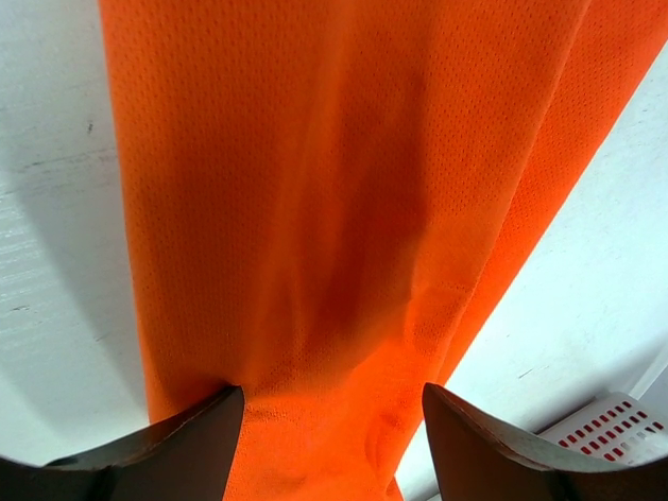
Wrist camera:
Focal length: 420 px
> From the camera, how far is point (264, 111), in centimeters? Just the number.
7.5
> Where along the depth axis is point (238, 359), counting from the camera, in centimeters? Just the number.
11.1
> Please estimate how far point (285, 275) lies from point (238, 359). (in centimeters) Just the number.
2.8
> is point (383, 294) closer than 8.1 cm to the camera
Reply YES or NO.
NO.
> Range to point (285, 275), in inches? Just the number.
4.0
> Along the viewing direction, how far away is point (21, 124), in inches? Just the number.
2.5
